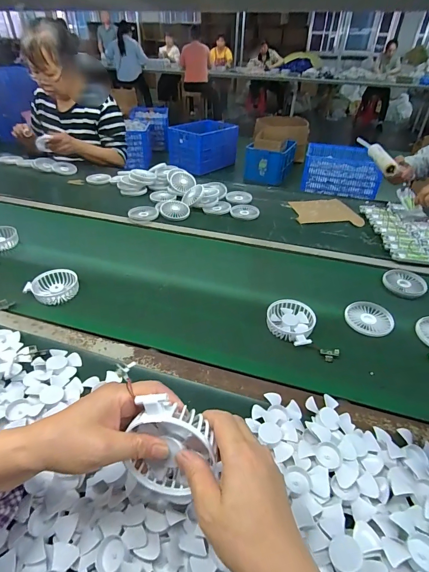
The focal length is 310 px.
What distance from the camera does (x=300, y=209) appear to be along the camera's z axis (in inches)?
41.57

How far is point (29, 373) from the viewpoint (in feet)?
1.631

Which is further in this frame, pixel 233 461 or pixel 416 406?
pixel 416 406

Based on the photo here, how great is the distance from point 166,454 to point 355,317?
1.610 ft

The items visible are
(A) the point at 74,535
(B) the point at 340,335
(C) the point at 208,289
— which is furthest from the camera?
(C) the point at 208,289

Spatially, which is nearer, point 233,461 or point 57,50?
point 233,461

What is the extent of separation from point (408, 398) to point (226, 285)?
39.5cm

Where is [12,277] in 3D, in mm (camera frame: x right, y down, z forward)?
(-471, -19, 732)

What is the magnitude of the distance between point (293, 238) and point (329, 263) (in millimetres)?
135

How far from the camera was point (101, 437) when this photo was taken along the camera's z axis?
0.848 ft

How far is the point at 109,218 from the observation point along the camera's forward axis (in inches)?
38.14

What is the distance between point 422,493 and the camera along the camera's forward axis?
1.171 feet

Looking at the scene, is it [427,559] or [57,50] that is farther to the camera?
[57,50]

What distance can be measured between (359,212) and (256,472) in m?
0.983

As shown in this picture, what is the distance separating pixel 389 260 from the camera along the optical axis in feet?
2.628

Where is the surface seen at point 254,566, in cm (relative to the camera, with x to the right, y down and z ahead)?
(2.6, 18.0, 20.2)

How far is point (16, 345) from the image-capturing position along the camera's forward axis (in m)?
0.542

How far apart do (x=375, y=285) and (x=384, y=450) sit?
1.359 feet

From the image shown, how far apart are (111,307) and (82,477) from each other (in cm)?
34.0

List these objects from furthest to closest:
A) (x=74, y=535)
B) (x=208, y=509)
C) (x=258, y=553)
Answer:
(x=74, y=535) → (x=208, y=509) → (x=258, y=553)

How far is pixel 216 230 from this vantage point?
91.7cm

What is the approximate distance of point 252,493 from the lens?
0.224m

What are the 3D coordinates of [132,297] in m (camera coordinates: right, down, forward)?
(-0.178, 0.026, 0.681)
